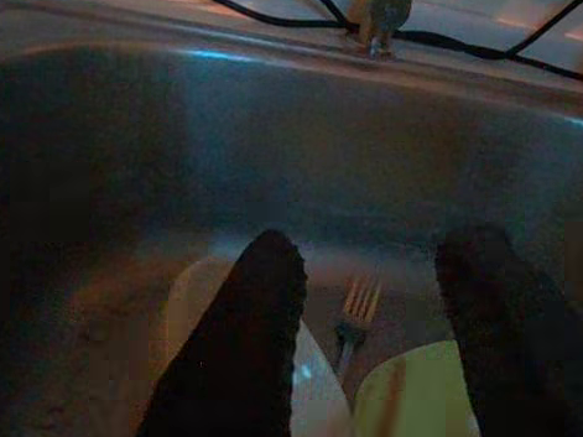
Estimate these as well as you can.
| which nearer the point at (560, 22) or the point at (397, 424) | The point at (397, 424) |
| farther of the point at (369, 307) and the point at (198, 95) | The point at (369, 307) |
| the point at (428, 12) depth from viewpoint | 0.432 m |
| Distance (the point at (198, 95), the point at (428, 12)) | 0.230 m |
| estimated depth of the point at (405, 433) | 0.306 m |
